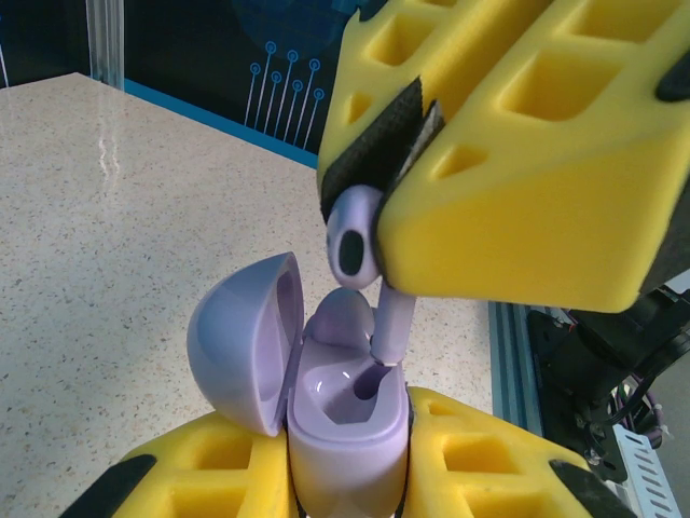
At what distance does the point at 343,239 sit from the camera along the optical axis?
58 millimetres

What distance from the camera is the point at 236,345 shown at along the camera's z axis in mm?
62

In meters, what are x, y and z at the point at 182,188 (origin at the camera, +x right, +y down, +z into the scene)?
(-0.198, -0.085, 0.511)

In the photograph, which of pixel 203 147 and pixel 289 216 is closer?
pixel 289 216

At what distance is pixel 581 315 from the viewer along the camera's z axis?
0.38 meters

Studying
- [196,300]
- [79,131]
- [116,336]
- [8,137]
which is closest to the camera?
[116,336]

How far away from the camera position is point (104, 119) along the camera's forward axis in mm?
581

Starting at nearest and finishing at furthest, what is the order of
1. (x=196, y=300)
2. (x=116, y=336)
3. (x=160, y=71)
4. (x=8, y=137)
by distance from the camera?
(x=116, y=336), (x=196, y=300), (x=8, y=137), (x=160, y=71)

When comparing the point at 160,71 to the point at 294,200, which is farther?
the point at 160,71

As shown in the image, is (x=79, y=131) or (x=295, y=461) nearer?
(x=295, y=461)

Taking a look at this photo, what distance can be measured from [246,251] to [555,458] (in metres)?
0.42

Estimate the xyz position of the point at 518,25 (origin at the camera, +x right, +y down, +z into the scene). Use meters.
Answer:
(0.029, -0.040, 0.071)

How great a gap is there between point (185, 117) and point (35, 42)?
21.6 centimetres

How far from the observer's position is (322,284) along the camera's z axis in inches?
17.81

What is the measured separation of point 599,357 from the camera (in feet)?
1.27

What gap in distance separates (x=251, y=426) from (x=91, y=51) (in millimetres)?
822

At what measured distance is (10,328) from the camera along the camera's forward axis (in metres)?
0.31

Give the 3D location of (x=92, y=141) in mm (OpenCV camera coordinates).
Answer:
(-322, -148, 530)

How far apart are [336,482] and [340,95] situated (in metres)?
0.06

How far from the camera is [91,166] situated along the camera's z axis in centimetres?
49.0

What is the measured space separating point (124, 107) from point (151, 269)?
366 millimetres

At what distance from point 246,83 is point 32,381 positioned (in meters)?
0.55

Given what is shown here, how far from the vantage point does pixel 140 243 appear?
41.7cm
